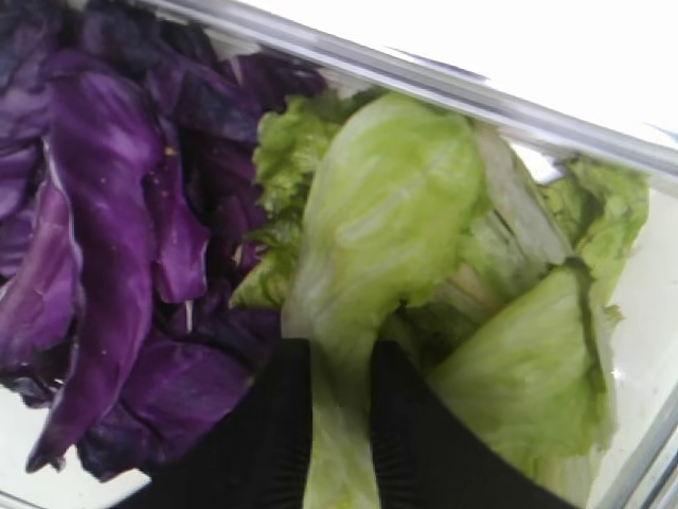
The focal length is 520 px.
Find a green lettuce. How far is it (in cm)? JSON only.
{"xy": [396, 188], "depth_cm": 10.0}
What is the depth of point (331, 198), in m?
0.104
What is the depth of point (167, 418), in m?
0.141
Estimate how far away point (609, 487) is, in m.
0.159
